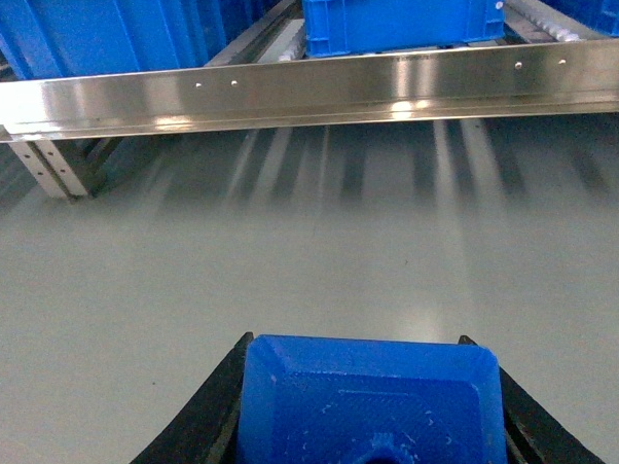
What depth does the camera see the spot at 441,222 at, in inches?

33.9 in.

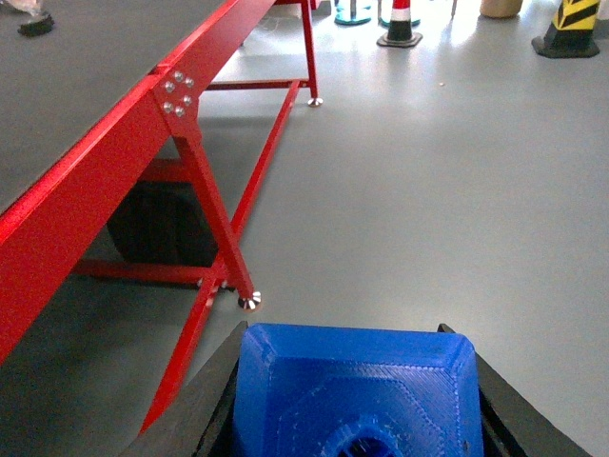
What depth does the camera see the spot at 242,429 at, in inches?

2.4 in.

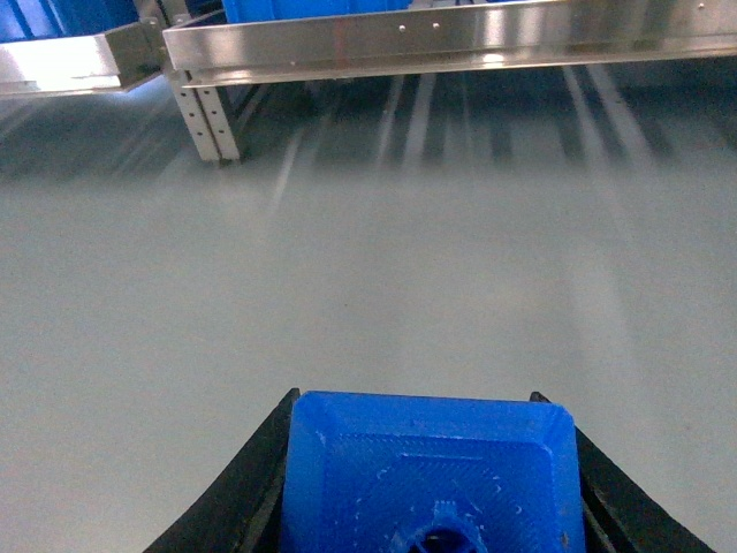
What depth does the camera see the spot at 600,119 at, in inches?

46.0 in.

